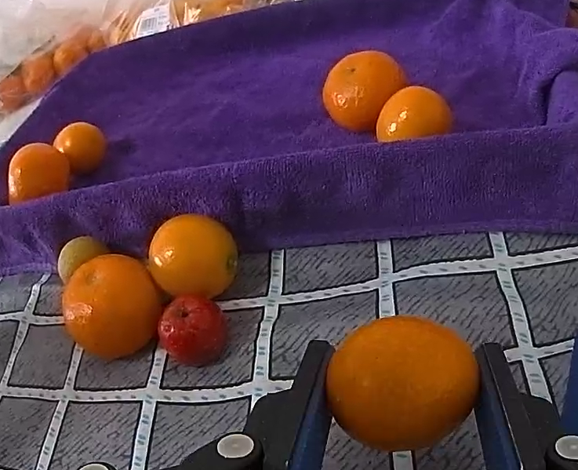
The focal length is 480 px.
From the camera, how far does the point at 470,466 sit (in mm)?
112

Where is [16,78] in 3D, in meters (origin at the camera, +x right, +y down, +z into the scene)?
(-0.304, -0.161, 0.442)

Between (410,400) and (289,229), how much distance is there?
0.343 feet

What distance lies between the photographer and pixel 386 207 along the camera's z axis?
0.17 metres

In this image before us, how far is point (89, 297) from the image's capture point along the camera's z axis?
0.17 meters

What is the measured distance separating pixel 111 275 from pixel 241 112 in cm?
14.2

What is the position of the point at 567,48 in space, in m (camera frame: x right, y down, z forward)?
(0.121, -0.086, 0.179)

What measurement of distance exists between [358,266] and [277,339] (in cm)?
4.2

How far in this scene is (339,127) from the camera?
0.787 ft

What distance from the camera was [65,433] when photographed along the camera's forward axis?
0.511 feet

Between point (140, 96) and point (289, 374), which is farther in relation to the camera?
point (140, 96)

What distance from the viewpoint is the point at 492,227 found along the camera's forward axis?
164 mm

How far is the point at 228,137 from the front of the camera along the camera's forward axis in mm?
261

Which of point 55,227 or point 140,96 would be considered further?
point 140,96

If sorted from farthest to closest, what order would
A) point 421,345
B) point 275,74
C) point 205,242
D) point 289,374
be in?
point 275,74
point 205,242
point 289,374
point 421,345

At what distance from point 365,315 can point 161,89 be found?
25.7cm

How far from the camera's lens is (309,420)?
0.09 meters

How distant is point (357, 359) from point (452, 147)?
0.09 meters

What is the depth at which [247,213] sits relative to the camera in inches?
7.31

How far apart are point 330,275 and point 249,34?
23.1cm

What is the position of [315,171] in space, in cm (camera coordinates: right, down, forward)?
(0.9, -2.3, 17.2)

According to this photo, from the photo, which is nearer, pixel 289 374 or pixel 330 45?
pixel 289 374

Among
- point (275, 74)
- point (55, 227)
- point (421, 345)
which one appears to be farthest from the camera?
point (275, 74)
